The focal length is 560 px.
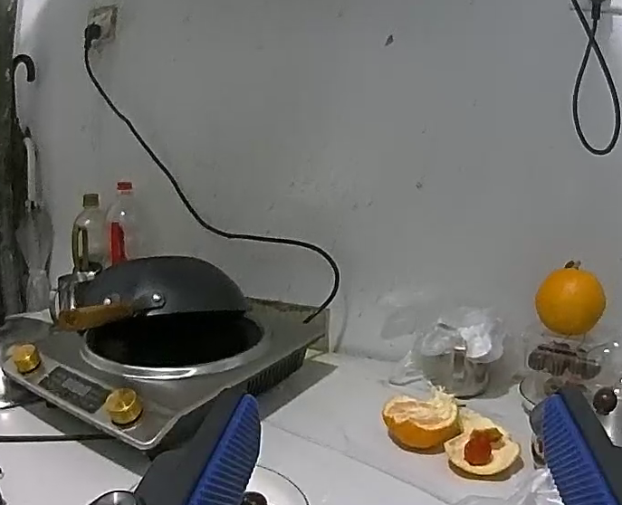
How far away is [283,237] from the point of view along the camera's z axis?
0.995m

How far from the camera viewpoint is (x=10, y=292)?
1.250m

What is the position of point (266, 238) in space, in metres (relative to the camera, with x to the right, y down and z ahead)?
(-0.079, -0.025, 0.992)

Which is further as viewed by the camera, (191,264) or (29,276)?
(29,276)

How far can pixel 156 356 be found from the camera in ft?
2.318

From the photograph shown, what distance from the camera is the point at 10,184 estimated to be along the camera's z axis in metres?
1.240

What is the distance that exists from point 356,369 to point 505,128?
45.3cm

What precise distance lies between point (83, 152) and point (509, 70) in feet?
3.015

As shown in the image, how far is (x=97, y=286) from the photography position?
0.829 metres

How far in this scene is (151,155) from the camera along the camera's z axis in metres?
1.100

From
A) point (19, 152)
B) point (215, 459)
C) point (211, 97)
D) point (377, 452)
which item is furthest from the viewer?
point (19, 152)

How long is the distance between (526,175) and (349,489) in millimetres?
526

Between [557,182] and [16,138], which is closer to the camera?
[557,182]

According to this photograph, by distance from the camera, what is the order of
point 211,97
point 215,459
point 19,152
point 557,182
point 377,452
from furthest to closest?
point 19,152
point 211,97
point 557,182
point 377,452
point 215,459

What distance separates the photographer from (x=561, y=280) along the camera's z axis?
2.195 feet

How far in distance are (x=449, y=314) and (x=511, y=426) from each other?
202 millimetres

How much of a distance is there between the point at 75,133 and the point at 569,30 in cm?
104.5

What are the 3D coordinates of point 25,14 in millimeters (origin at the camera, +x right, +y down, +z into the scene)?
(-778, -612, 1245)

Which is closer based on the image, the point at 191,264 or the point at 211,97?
the point at 191,264

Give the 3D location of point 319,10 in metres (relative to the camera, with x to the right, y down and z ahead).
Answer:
(0.004, -0.416, 0.900)

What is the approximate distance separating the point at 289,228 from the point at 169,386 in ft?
1.380

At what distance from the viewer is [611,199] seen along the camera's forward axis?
745mm

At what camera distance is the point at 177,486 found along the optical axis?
0.091 meters
